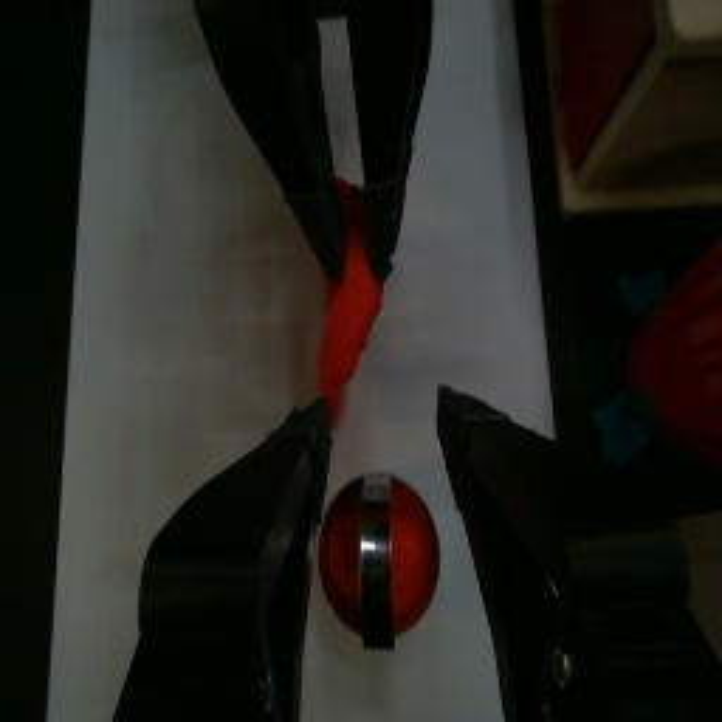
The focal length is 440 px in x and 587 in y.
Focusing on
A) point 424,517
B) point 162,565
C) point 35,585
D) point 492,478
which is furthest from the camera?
point 35,585

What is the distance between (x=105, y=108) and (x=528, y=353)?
266 millimetres

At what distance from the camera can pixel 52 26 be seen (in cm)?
27.2

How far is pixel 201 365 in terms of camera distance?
238mm

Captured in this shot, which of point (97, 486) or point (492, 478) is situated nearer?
point (492, 478)

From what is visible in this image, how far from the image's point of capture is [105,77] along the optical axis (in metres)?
0.264

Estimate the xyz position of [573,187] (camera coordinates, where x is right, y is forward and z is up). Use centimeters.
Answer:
(11.5, 23.6, 7.0)

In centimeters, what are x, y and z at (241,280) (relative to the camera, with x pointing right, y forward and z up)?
(-6.6, 24.3, 3.3)

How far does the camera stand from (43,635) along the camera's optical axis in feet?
0.738

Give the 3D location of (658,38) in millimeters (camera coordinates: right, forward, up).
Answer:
(106, 156, 86)

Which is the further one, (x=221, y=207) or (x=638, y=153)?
(x=221, y=207)

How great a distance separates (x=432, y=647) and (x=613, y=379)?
13.8 cm

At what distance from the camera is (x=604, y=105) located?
20.1cm

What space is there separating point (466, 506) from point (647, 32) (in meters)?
0.154

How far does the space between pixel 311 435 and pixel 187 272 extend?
0.163 m

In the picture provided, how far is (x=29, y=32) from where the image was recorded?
0.894 feet

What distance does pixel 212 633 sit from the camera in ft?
0.230

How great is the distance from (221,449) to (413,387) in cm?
10.4

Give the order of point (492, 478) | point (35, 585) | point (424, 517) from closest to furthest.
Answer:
point (492, 478) → point (424, 517) → point (35, 585)

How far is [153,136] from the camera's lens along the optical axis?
0.257 meters

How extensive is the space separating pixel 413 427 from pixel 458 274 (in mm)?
66

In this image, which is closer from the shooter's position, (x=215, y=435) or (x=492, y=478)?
(x=492, y=478)

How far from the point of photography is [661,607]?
7.0cm
